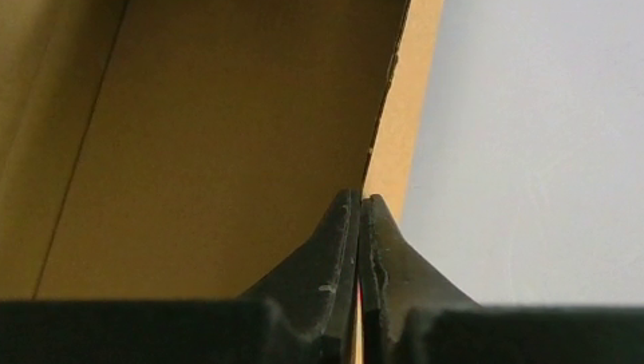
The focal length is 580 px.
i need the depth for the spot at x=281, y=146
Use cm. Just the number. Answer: 19.2
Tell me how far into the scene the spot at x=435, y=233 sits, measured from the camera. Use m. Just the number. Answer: 0.674
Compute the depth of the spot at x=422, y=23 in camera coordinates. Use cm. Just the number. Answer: 17.2
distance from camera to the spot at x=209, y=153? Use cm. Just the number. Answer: 20.0
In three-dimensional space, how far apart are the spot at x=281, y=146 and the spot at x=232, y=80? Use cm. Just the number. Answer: 3.1
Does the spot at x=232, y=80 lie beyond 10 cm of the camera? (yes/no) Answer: Yes.
